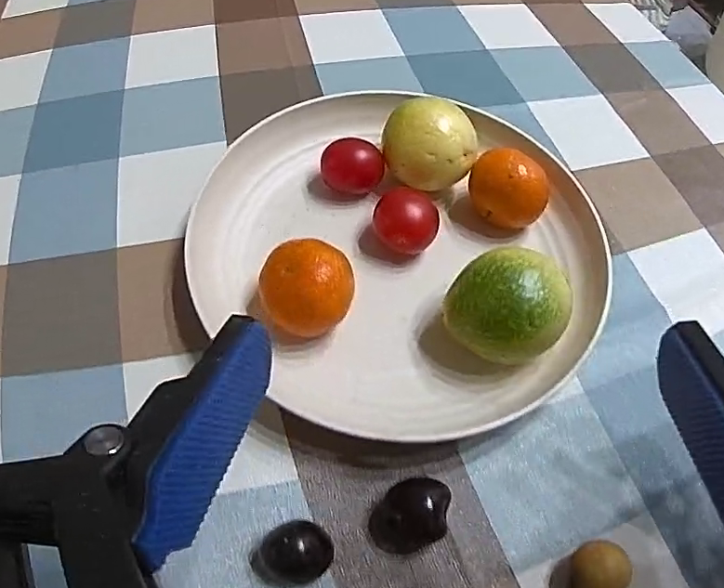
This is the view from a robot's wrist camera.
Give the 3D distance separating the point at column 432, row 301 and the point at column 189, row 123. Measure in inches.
The real-world distance between the point at column 432, row 301 and the point at column 189, row 123 is approximately 7.1 in.

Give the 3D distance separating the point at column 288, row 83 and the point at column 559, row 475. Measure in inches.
The real-world distance between the point at column 288, row 83 and the point at column 559, row 475 is approximately 10.9 in.

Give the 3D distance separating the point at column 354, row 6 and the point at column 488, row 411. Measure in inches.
The real-world distance between the point at column 354, row 6 and the point at column 488, row 411 is approximately 12.8 in.

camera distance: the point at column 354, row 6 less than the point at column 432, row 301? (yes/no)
No

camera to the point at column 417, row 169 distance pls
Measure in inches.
From the lens, the point at column 417, row 169 is about 10.6 in away.

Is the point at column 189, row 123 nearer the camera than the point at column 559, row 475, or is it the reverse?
Of the point at column 559, row 475 and the point at column 189, row 123, the one nearer the lens is the point at column 559, row 475.

